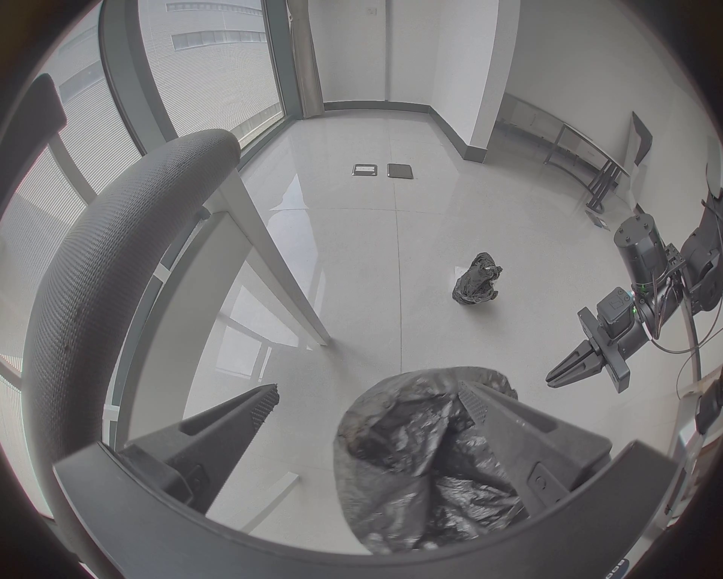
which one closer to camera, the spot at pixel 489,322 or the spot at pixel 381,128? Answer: The spot at pixel 489,322.
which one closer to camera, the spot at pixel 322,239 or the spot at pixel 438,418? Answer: The spot at pixel 438,418.
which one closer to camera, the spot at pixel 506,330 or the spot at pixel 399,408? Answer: The spot at pixel 399,408.
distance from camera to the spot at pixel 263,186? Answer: Approx. 833mm.
